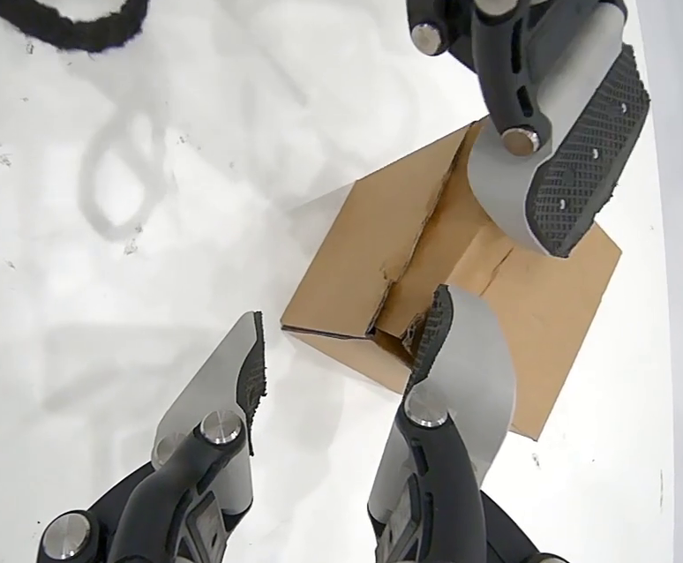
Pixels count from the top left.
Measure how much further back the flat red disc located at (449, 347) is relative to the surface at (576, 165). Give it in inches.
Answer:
not in the image
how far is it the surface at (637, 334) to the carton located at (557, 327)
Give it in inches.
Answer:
7.9 in
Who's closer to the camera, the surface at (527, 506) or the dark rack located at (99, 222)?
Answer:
not in the image
